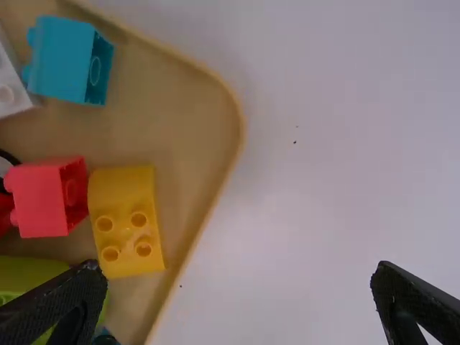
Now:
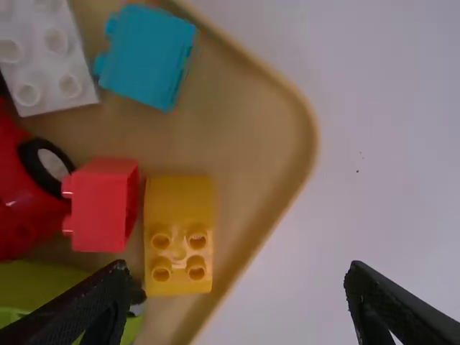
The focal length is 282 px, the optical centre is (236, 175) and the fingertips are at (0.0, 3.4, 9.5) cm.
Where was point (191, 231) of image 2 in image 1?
[133, 213]
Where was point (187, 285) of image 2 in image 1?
[139, 263]
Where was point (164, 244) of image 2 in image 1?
[108, 226]
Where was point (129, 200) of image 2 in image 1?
[70, 190]
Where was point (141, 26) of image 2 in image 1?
[51, 32]
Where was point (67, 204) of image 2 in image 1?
[11, 198]
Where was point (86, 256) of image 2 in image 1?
[49, 247]
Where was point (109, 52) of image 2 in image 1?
[33, 60]
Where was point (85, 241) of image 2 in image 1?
[31, 228]
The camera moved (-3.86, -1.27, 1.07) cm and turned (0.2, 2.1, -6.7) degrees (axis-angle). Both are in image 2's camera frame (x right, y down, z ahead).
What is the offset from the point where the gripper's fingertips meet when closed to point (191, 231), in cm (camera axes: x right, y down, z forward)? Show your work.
In image 1: (133, 213)
Lens distortion: small
Corrected for the turn = (133, 213) rotated by (-0.2, -2.1, 6.7) degrees = (117, 201)
Parallax in x = 117 - 191 = -74 px
Pixels from centre = 117 - 236 = -119 px
Depth = (focal length * move right - pixels from centre * move ahead) / parallax = (282 * (-3.86) - (-119) * 1.07) / (-74) = (-1088.52 - (-127.33)) / (-74) = -961.19 / (-74) = 13.0 cm
Right of the camera = (x - centre x) * depth / focal length = (191 - 236) * 13.0 / 282 = -2.1 cm
Down from the camera = (y - centre y) * depth / focal length = (231 - 175) * 13.0 / 282 = 2.6 cm
From the fingertips = (right, down, depth) - fingertips = (-2.1, 2.6, 13.0) - (0.0, 3.4, 9.5) = (-2.1, -0.8, 3.5) cm
If I closed now, would that point be between the fingertips? no
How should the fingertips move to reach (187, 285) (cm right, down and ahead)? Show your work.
In image 1: (139, 263)
Lens distortion: small
Corrected for the turn = (139, 263) rotated by (-0.2, -2.1, 6.7) degrees = (117, 253)
Parallax in x = 117 - 187 = -70 px
Pixels from centre = 117 - 236 = -119 px
Depth = (focal length * move right - pixels from centre * move ahead) / parallax = (282 * (-3.86) - (-119) * 1.07) / (-70) = (-1088.52 - (-127.33)) / (-70) = -961.19 / (-70) = 13.7 cm
Right of the camera = (x - centre x) * depth / focal length = (187 - 236) * 13.7 / 282 = -2.4 cm
Down from the camera = (y - centre y) * depth / focal length = (285 - 175) * 13.7 / 282 = 5.3 cm
From the fingertips = (right, down, depth) - fingertips = (-2.4, 5.3, 13.7) - (0.0, 3.4, 9.5) = (-2.4, 1.9, 4.2) cm
If I closed now, would that point be between the fingertips? no
